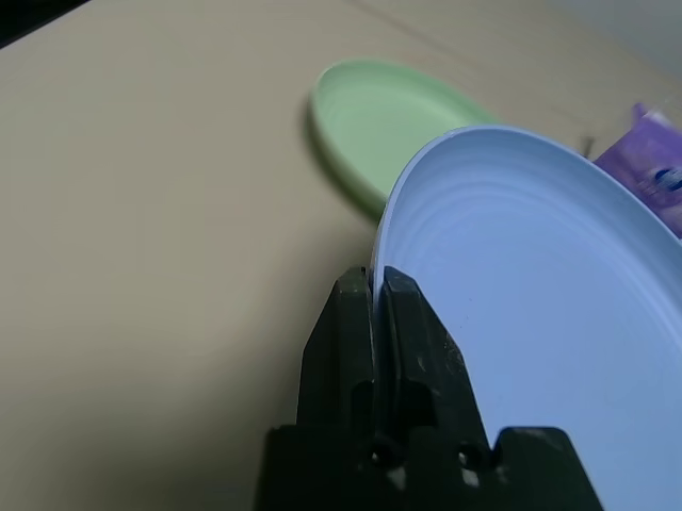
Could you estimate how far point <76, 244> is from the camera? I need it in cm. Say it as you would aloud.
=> Eighteen centimetres.
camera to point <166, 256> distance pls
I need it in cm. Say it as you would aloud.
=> Nineteen centimetres.
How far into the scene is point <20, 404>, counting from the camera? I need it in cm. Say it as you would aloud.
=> Thirteen centimetres.
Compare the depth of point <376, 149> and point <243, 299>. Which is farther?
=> Point <376, 149>.
